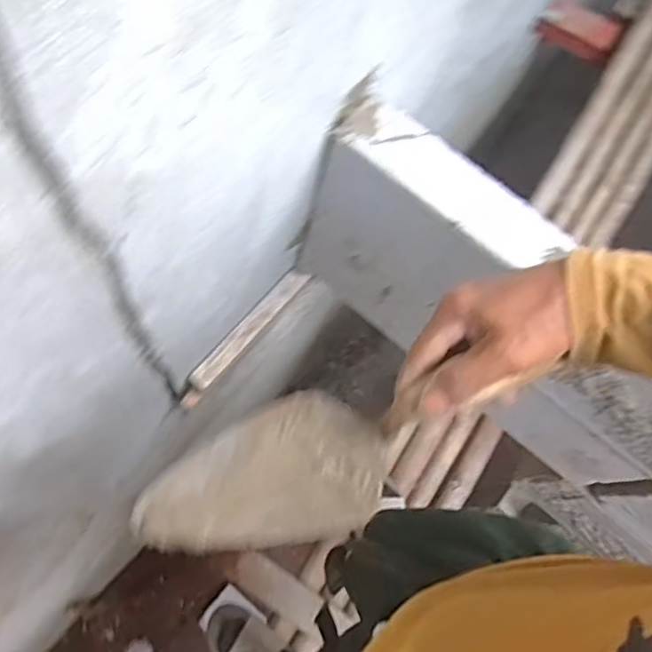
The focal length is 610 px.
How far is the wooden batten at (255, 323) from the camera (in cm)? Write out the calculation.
Edge pixels: (303, 272), (193, 387)
Physical size ≈ 27.8 cm
Size in the image = √((303 − 193)² + (387 − 272)²) = 159 px
Depth = focal length × physical size ÷ size in the image = 610 × 27.8 ÷ 159 = 106.7 cm
